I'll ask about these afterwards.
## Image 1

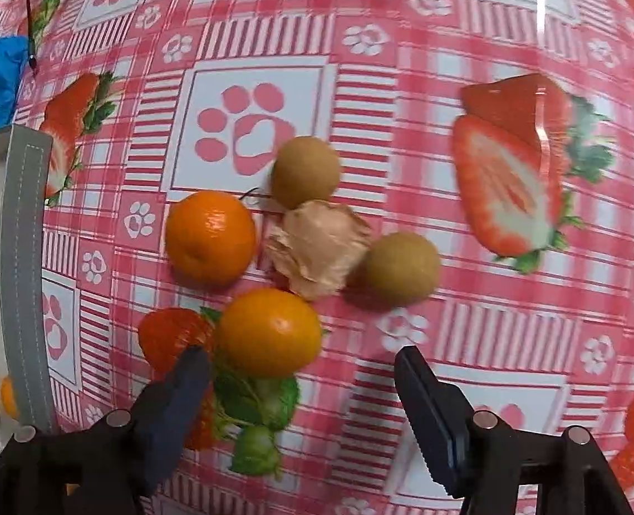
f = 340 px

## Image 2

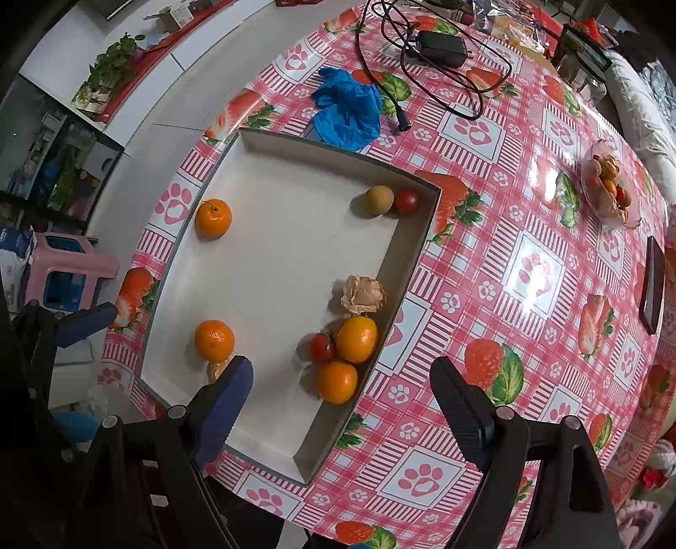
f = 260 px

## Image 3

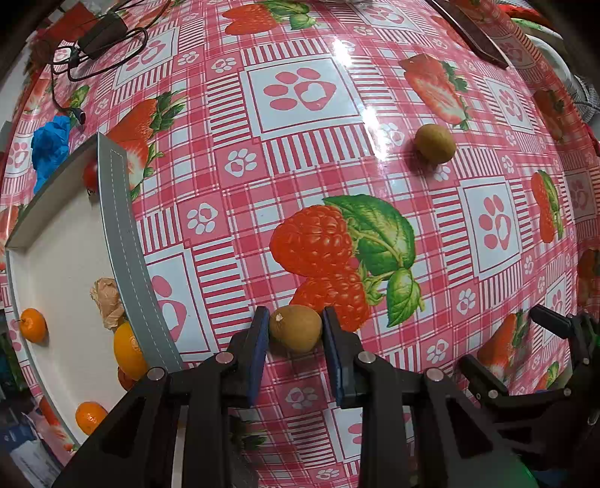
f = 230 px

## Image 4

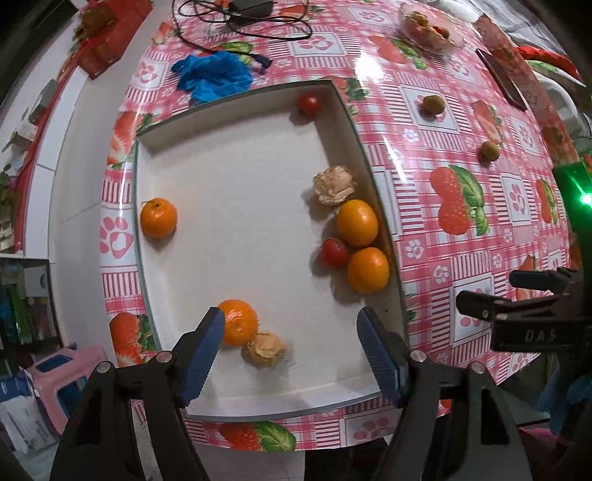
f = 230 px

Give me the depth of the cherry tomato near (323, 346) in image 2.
It's roughly 204 mm from the lens.

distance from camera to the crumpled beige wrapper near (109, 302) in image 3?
102 mm or so.

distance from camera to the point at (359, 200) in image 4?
174 mm, roughly.

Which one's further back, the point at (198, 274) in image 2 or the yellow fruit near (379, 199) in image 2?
The point at (198, 274) in image 2 is deeper.

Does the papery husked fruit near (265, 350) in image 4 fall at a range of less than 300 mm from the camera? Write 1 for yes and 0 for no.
1

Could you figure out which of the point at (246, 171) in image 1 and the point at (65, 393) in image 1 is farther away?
It would be the point at (65, 393) in image 1.

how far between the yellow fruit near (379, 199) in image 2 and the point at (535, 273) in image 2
Close to 179 mm.

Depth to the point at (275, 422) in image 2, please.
The depth is 222 mm.

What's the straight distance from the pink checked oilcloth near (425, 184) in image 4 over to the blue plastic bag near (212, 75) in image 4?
I'd say 272 mm.

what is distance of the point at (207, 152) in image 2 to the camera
Close to 235 mm.

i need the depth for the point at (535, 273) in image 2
About 213 mm from the camera.

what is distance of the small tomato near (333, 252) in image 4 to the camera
The depth is 175 mm.

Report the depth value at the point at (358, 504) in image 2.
206 mm, roughly.

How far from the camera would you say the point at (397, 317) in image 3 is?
Its depth is about 128 mm.

